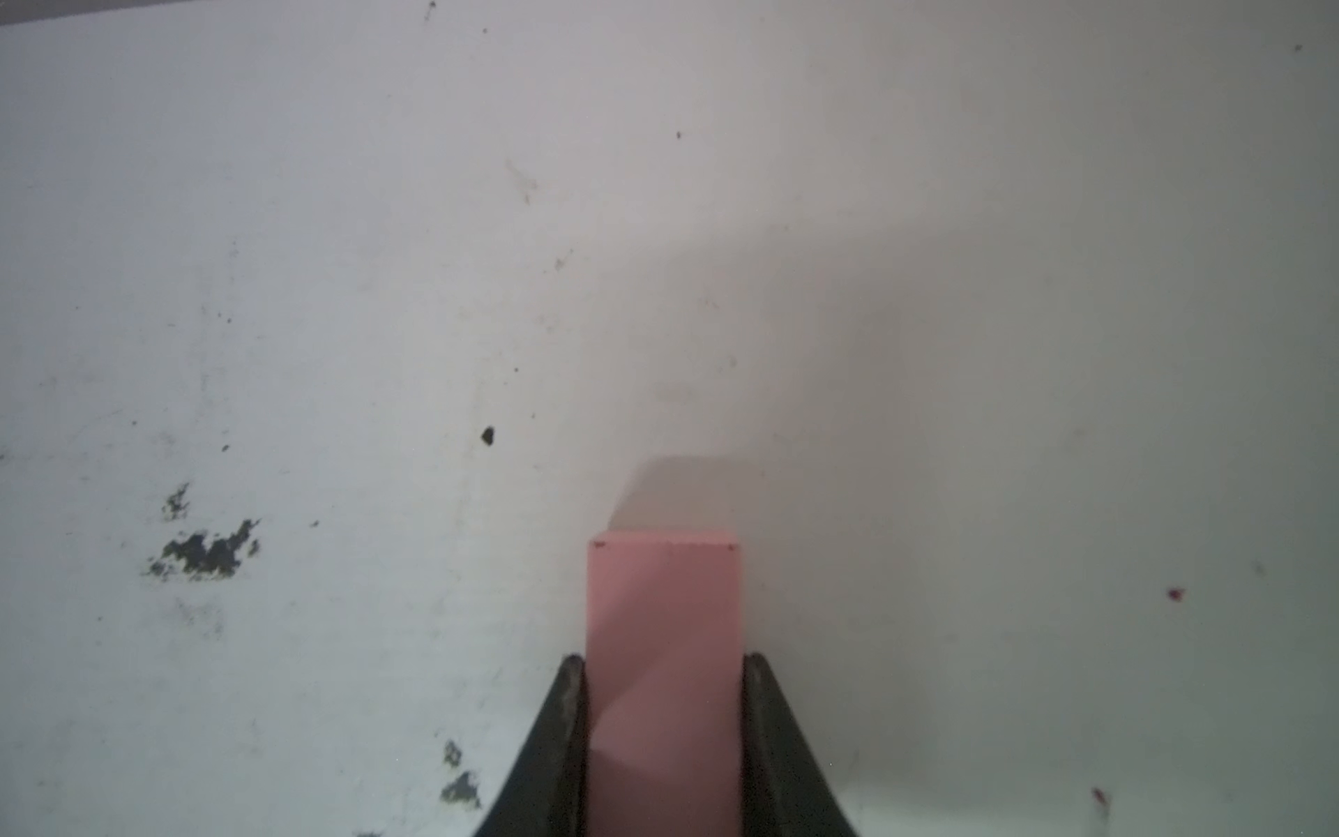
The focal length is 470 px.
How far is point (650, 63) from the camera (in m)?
0.11
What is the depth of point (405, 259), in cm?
11.4
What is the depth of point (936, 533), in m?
0.10
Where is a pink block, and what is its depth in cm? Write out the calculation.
Position in the image: (662, 579)
Edges: (588, 683), (740, 683)
Size in pixels = 740 - 588 = 152 px
True size ≈ 2.7 cm
Distance = focal length * true size / size in pixels = 470 * 2.7 / 152 = 8.3 cm
